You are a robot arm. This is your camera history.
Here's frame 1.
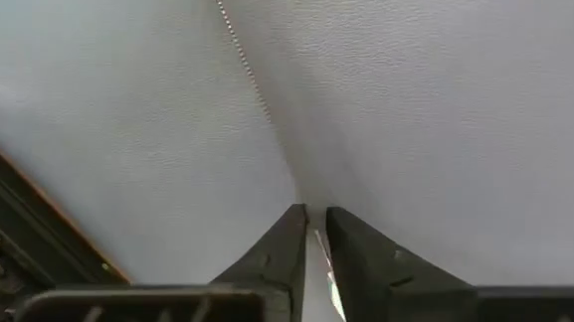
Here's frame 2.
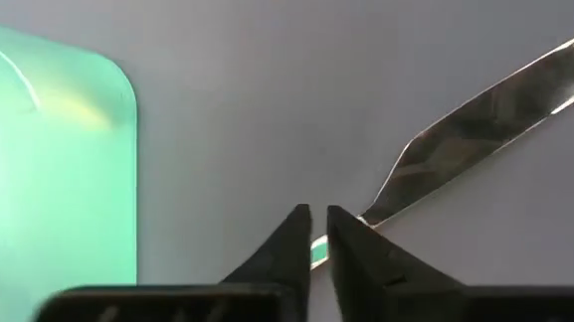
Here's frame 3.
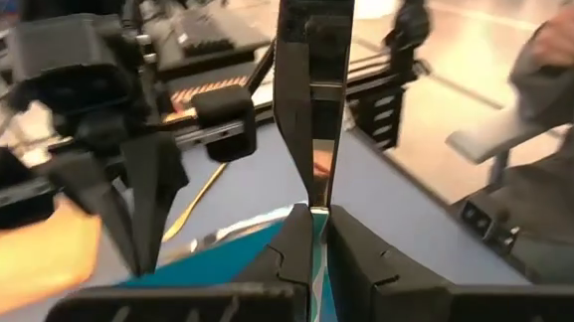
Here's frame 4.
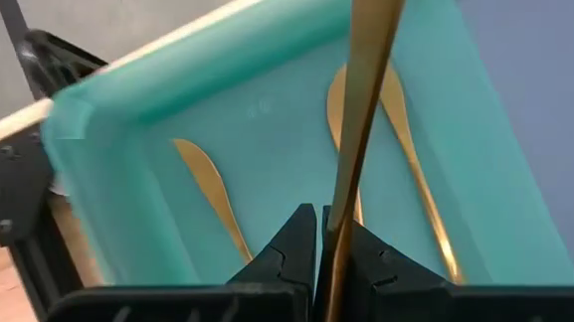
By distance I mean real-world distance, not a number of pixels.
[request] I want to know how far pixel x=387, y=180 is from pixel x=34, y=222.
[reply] 0.216 m.
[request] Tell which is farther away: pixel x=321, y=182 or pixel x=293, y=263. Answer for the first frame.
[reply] Pixel x=321, y=182.
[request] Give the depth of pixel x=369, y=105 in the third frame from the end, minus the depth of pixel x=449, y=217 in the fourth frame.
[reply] -0.092 m.
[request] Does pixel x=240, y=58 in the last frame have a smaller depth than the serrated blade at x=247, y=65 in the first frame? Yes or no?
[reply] No.
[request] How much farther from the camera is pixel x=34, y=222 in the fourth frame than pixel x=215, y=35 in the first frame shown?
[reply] 0.099 m.
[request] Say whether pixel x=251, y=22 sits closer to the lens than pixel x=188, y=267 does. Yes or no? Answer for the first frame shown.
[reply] Yes.
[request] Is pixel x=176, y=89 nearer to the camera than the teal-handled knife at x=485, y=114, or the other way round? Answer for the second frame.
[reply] The teal-handled knife at x=485, y=114.
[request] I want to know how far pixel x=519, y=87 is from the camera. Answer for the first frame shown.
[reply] 0.086 m.
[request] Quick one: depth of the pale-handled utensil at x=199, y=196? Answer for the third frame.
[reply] 0.529 m.
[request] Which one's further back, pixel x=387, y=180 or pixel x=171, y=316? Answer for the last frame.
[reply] Pixel x=387, y=180.
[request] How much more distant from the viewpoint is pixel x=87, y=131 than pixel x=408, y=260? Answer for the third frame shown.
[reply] 0.120 m.
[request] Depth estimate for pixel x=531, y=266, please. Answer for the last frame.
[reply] 0.191 m.
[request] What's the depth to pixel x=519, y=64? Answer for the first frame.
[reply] 0.084 m.
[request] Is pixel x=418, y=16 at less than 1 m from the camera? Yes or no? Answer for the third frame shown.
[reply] Yes.
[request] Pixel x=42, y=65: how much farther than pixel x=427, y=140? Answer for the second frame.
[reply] 0.033 m.
